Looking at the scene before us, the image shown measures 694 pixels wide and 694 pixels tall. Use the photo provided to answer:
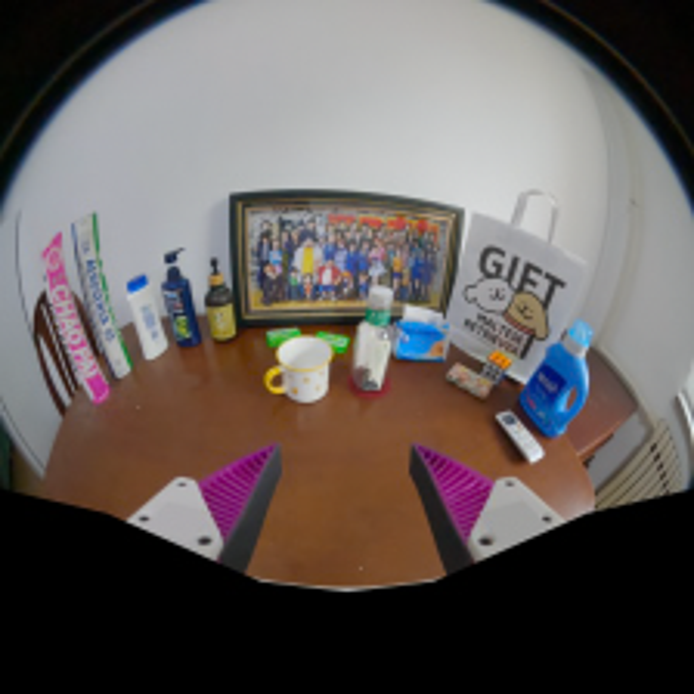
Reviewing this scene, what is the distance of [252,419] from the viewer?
0.440m

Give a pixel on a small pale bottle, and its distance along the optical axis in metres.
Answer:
[373, 351], 0.460 metres

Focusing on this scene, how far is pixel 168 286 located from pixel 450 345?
2.306ft

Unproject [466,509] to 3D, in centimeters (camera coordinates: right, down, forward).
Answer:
(4.4, 6.1, 8.0)

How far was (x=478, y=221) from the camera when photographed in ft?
1.694

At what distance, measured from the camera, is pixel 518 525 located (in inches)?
2.35

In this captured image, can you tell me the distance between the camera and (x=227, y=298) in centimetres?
56.2

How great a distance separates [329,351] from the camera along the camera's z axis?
0.471 metres

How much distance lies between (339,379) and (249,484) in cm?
44.4

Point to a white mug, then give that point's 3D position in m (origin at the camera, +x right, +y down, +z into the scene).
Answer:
[302,370], at (-0.075, 0.040, 0.428)

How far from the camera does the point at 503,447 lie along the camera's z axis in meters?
0.419

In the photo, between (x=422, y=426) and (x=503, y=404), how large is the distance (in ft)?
0.694

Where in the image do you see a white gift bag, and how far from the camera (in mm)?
[515, 292], 507 mm

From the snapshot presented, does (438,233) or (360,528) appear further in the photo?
(438,233)

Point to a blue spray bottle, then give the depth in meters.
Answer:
[556, 385], 0.414 meters

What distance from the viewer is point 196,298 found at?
26.88 inches

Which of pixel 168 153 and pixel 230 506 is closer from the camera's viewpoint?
pixel 230 506

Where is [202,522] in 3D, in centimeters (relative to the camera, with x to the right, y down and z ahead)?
(-4.9, 5.9, 6.5)

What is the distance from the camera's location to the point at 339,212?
1.969 feet

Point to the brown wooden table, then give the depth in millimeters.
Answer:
(342, 460), 397 millimeters

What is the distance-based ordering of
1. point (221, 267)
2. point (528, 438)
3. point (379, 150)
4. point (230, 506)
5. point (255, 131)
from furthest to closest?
point (221, 267) → point (379, 150) → point (255, 131) → point (528, 438) → point (230, 506)

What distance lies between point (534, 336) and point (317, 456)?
51.5cm

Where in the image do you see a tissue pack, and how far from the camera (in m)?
(416, 329), 0.588 m
